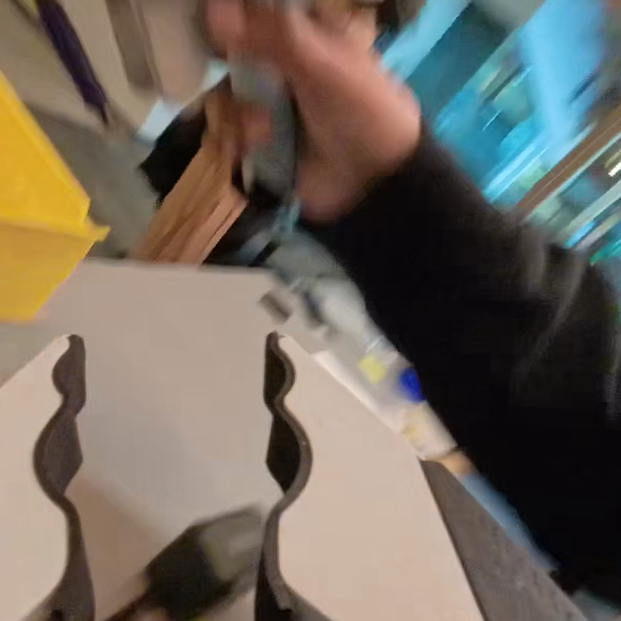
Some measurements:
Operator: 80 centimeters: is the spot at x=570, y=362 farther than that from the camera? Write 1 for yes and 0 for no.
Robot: 0
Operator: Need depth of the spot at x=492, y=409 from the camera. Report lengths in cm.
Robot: 33.4 centimeters
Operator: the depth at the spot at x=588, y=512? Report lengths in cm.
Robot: 35.1 centimeters
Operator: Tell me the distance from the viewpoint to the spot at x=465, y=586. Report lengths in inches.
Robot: 2.9 inches
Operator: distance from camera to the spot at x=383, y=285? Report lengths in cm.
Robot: 32.0 centimeters
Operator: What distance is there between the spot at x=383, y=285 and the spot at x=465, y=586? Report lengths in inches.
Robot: 9.9 inches
